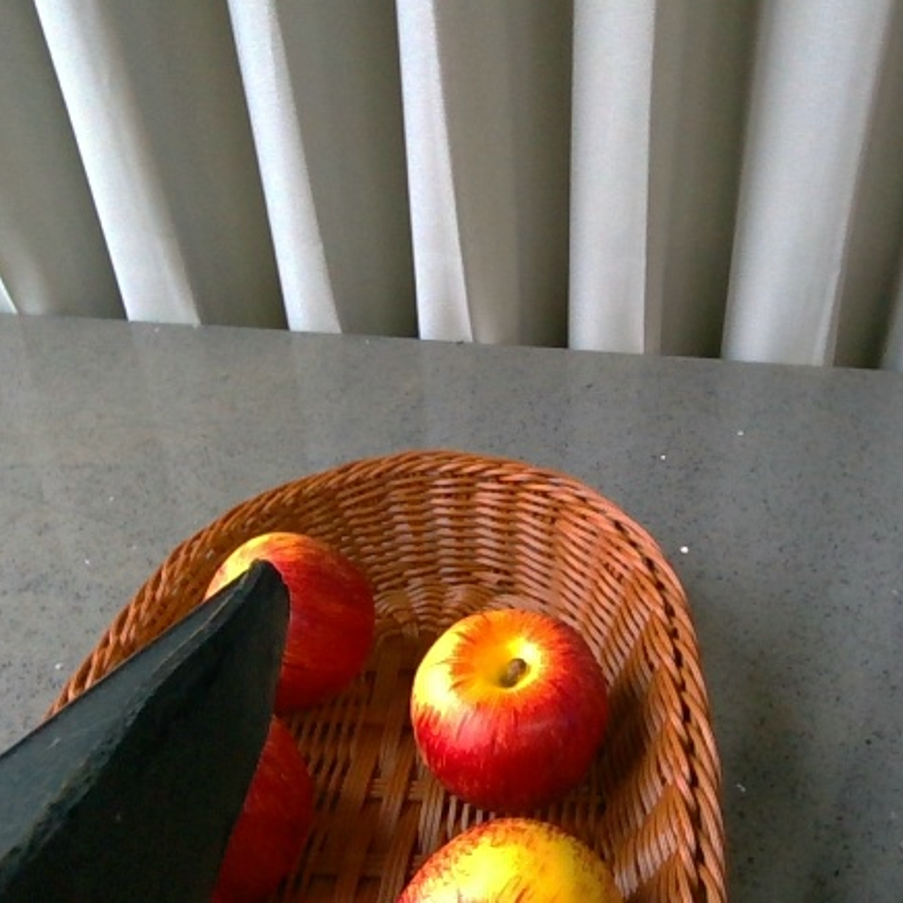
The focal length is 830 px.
**Question:** Is the streaked apple @ 510,860 leftward or rightward of the gripper?
**Answer:** left

**Question:** Right or left: which way to slide the gripper toward the wicker basket @ 454,535?
**Answer:** left

**Question:** Estimate the sideways and vertical offset of the red apple @ 510,701 from the gripper's line of sight. Use inches. Leave out the unit. Count right and down as positive.
**Answer:** -0.7, 6.3

